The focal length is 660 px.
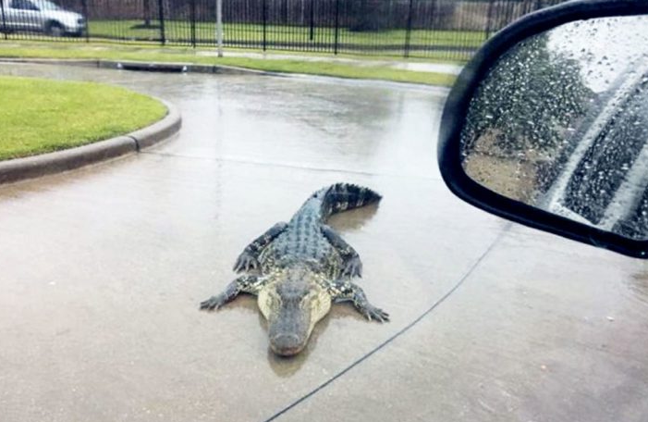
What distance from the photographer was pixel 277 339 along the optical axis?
3.26m

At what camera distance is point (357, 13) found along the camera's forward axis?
866 inches

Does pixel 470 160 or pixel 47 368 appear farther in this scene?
pixel 47 368

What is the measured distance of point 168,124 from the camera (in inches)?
320

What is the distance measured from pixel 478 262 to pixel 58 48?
1916cm

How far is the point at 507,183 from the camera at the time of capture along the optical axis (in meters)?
2.24

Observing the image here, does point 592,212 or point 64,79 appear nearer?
point 592,212

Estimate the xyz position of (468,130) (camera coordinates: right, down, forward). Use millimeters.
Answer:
(489, -271, 2261)

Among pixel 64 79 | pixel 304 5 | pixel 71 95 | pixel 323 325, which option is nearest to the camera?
pixel 323 325

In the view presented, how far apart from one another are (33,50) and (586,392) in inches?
760

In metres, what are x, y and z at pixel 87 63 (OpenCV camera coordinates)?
(-5.94, -3.70, 16.62)

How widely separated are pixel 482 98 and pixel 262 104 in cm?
921

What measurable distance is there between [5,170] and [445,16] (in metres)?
17.6

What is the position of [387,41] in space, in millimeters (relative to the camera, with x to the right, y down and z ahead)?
(2156, -5735, 22507)

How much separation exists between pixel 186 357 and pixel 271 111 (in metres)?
7.58

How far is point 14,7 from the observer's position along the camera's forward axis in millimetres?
25449

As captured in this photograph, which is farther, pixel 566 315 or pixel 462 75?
pixel 566 315

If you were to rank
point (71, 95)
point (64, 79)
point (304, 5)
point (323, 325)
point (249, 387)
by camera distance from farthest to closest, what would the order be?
point (304, 5) → point (64, 79) → point (71, 95) → point (323, 325) → point (249, 387)

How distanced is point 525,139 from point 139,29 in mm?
27153

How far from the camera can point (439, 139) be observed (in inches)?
90.3

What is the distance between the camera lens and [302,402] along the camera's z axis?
2924 mm

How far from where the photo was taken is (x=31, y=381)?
2949 millimetres

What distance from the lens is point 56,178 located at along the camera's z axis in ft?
19.9
